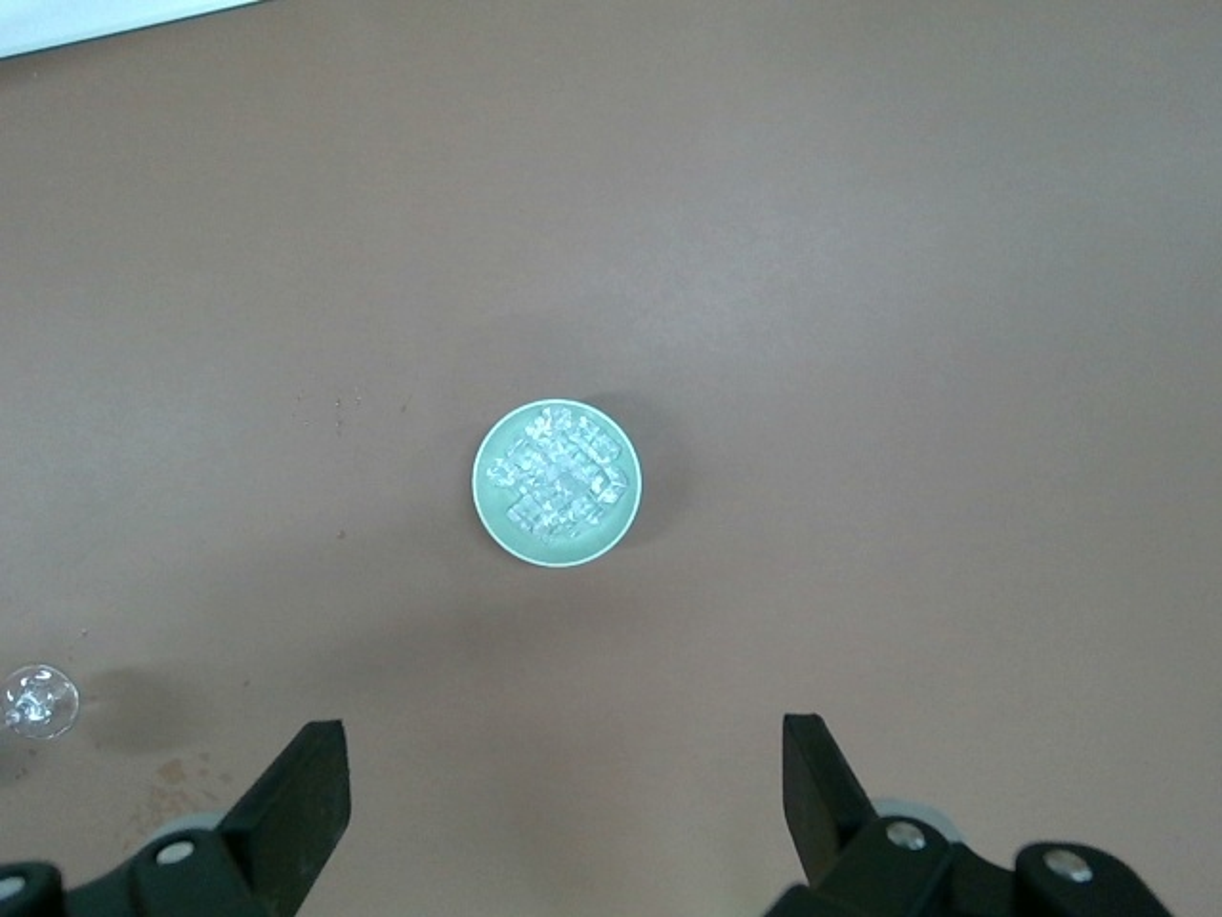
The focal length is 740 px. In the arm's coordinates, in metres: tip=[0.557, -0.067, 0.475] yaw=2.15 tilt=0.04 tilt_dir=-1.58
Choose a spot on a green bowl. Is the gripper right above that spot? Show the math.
Green bowl: at (596, 539)
Spot straight below the gripper: (615, 483)
Error right in the image ≈ -0.015 m
Error up in the image ≈ -0.045 m
Image right, in the arm's axes = (cos(yaw), sin(yaw)) = (cos(2.15), sin(2.15)) = (-0.547, 0.837)
Image up, in the arm's axes = (-sin(yaw), cos(yaw)) = (-0.837, -0.547)
Move = error right · image right + error up · image up = -0.015 · (-0.547, 0.837) + (-0.045) · (-0.837, -0.547) = (0.046, 0.012) m
Target = tip + move = (0.557, -0.067) + (0.046, 0.012) = (0.603, -0.055) m
Length of the move = √(0.046² + 0.012²) = 0.048 m
Lined up (within 0.02 m)? 0.048 ≥ 0.02, so no
